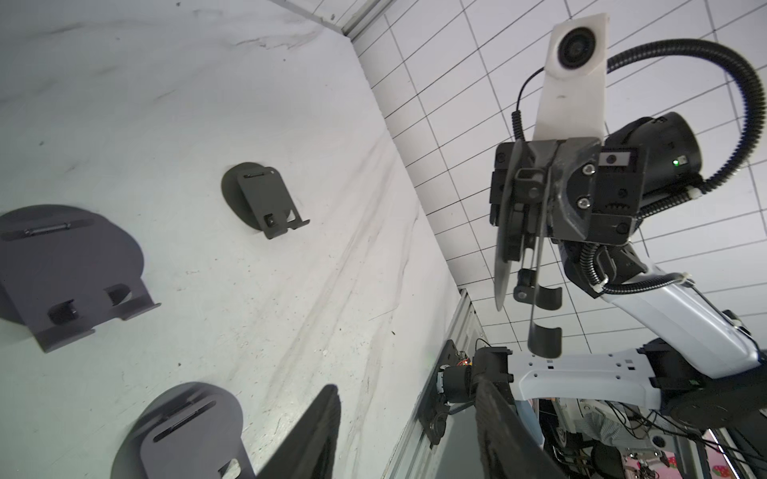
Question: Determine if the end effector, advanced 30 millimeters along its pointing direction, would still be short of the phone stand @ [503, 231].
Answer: Yes

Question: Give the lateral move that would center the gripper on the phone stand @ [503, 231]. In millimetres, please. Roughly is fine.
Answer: 60 millimeters to the right

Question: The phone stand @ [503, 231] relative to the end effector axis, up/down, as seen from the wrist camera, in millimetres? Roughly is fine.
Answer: 24 millimeters up

